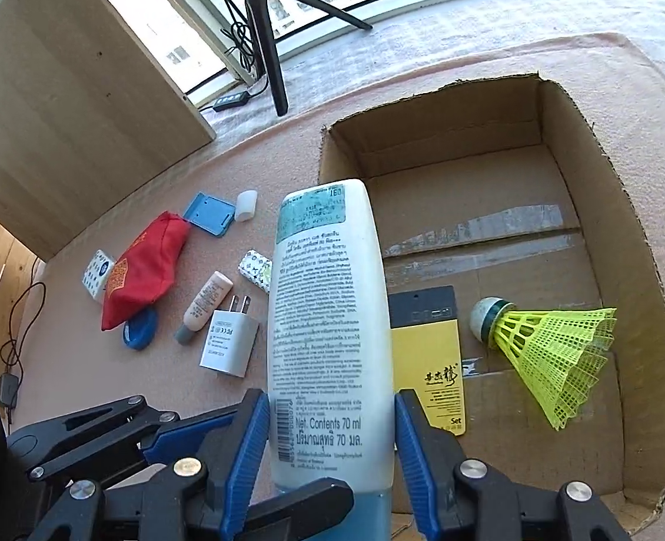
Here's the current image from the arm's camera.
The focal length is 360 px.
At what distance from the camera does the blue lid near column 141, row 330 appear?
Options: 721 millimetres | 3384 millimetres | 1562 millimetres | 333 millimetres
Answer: 333 millimetres
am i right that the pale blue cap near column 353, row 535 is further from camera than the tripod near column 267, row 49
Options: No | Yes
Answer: No
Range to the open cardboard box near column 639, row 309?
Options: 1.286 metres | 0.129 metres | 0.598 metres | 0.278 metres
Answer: 0.129 metres
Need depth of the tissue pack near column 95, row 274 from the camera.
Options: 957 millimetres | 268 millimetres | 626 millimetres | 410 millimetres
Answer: 410 millimetres
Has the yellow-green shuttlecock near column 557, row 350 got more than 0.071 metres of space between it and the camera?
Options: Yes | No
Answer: Yes
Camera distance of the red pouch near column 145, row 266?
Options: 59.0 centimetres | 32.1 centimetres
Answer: 32.1 centimetres
